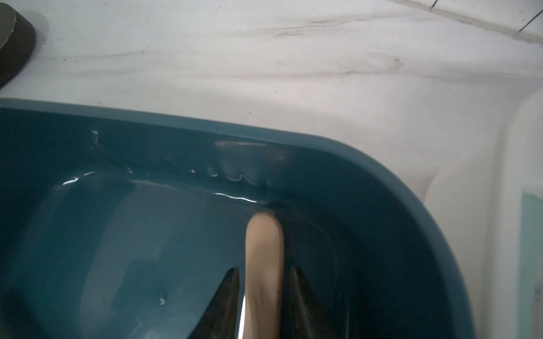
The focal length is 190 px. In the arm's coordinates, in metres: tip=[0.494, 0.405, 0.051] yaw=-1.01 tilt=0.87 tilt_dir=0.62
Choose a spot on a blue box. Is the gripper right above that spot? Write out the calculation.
Blue box: at (382, 175)
Going straight down, the gripper lands at: (266, 277)
Offset right in the image ≈ 0.043 m
Offset up in the image ≈ 0.033 m
Image right, in the arm's axes = (cos(yaw), sin(yaw)) = (cos(-1.01), sin(-1.01)) = (0.532, -0.847)
Image up, in the arm's axes = (-sin(yaw), cos(yaw)) = (0.847, 0.532)
Move = offset right × image right + offset up × image up = 0.043 × (0.532, -0.847) + 0.033 × (0.847, 0.532) = (0.051, -0.019) m
Goal = tip + move = (0.494, 0.405) + (0.051, -0.019) = (0.545, 0.386) m
Length of the move = √(0.051² + (-0.019)²) = 0.054 m
Lined up (within 0.02 m)? 0.054 ≥ 0.02, so no
